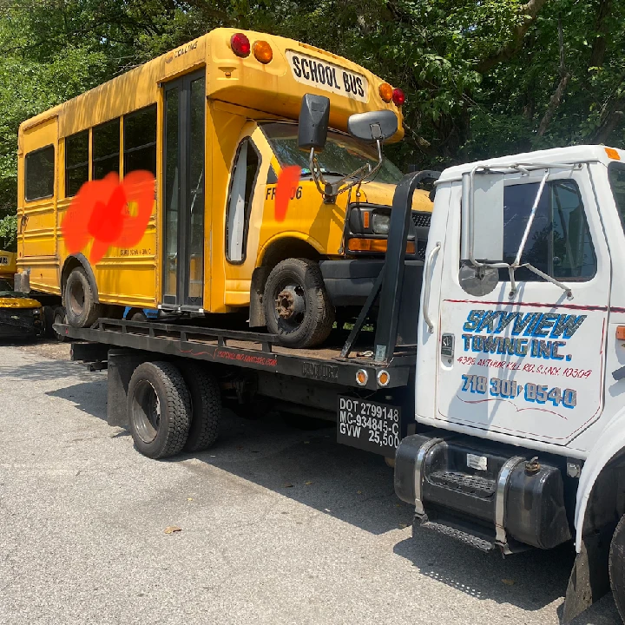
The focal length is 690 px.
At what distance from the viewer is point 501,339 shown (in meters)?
3.59

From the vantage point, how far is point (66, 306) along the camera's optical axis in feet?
25.6

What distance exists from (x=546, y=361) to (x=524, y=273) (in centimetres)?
45

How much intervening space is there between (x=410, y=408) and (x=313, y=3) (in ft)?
30.7

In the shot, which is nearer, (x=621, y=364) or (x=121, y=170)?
(x=621, y=364)

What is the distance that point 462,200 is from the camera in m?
3.59

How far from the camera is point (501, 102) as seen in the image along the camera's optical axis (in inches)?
449

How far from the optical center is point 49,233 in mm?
8125

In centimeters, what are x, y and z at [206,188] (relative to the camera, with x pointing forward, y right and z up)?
(561, -86, 101)

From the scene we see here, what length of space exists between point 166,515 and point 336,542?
1259 millimetres

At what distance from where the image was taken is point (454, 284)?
12.5 ft

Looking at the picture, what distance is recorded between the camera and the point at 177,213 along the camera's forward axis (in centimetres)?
598

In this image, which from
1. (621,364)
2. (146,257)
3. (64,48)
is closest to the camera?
(621,364)

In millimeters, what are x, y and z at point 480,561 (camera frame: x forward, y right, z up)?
(4113, 1002, -1484)

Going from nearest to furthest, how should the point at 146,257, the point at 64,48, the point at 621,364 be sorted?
the point at 621,364
the point at 146,257
the point at 64,48

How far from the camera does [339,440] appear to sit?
460 cm

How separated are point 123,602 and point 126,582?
23cm

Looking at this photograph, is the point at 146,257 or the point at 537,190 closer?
the point at 537,190

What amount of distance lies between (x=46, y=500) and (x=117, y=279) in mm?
2451

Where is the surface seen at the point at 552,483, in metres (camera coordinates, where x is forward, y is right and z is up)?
(3.29, 1.15, -0.82)

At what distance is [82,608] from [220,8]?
35.1 feet

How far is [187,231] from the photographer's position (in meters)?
5.88

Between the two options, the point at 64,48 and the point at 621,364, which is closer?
the point at 621,364
